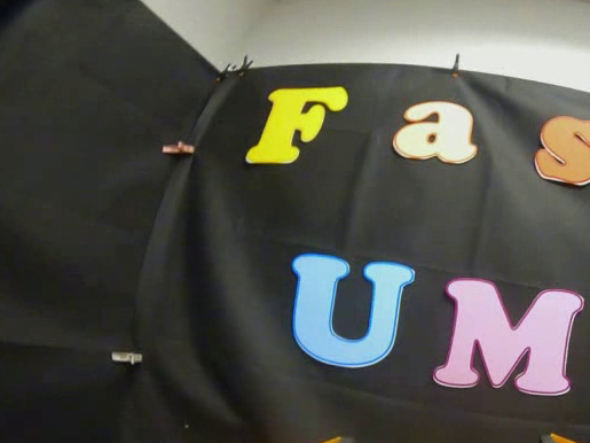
Q1. Answer this for the image: point column 319, row 181 closer to the camera than point column 159, row 144? Return a boolean.
A1. True

Q2. Kindly provide the distance between point column 548, row 67 and point column 278, row 135.
A2. ~0.946 metres.

Q3. How far does the camera sit from point column 548, row 67?
A3. ~1.009 metres.

Q4. Tell me how far it is between point column 551, row 70 and point column 319, row 181.
A4. ~0.908 metres.

Q5. Please report the distance between the lens and point column 230, row 95.
A5. ~1.336 metres.

